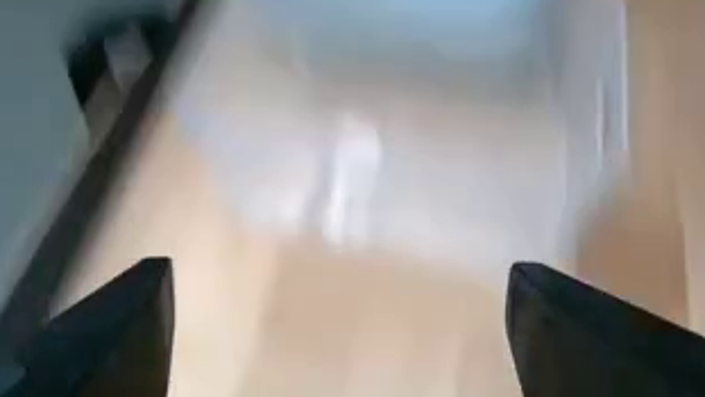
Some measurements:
[request] how far is it pixel (x=529, y=112) to pixel (x=558, y=53)
[1] 15.8 cm
[2] 5.2 cm
[3] 10.9 cm
[4] 7.5 cm
[reply] [2] 5.2 cm
[request] what is distance between pixel (x=184, y=23) and pixel (x=320, y=125)
[1] 28.2 cm
[2] 41.3 cm
[3] 13.2 cm
[4] 19.3 cm
[reply] [3] 13.2 cm
[request] pixel (x=434, y=341) vs pixel (x=558, y=53), which is further away
[1] pixel (x=434, y=341)
[2] pixel (x=558, y=53)
[reply] [2] pixel (x=558, y=53)
[request] Of pixel (x=184, y=23) and pixel (x=320, y=125), which sits deeper in the scene?
[1] pixel (x=184, y=23)
[2] pixel (x=320, y=125)
[reply] [1] pixel (x=184, y=23)
[request] Pixel (x=529, y=112) — depth?
[1] 151.9 cm
[2] 41.5 cm
[3] 79.4 cm
[4] 290.4 cm
[reply] [2] 41.5 cm
[request] From pixel (x=37, y=1), how far is pixel (x=599, y=3)?
[1] 311.2 cm
[2] 169.5 cm
[reply] [2] 169.5 cm
[request] Distance from camera to pixel (x=37, y=1): does it exceed 300 cm?
[1] Yes
[2] No
[reply] [2] No
[request] Compute the depth of pixel (x=599, y=3) in camera coordinates.
[1] 46.4 cm
[2] 21.1 cm
[3] 9.6 cm
[reply] [1] 46.4 cm
